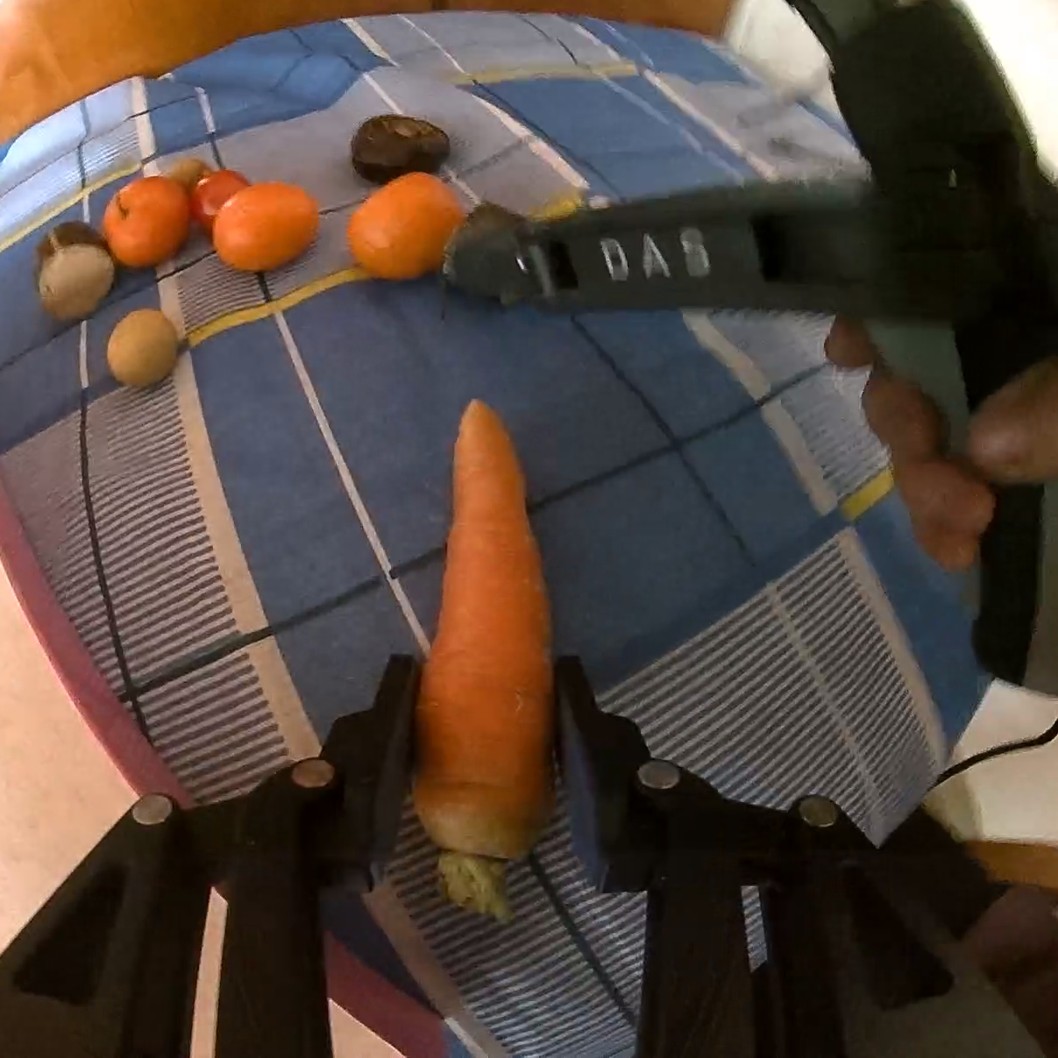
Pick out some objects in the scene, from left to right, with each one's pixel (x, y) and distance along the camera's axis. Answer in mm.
1. brown mushroom: [75, 269]; 144 mm
2. red cherry tomato: [212, 191]; 160 mm
3. brown mushroom: [384, 148]; 182 mm

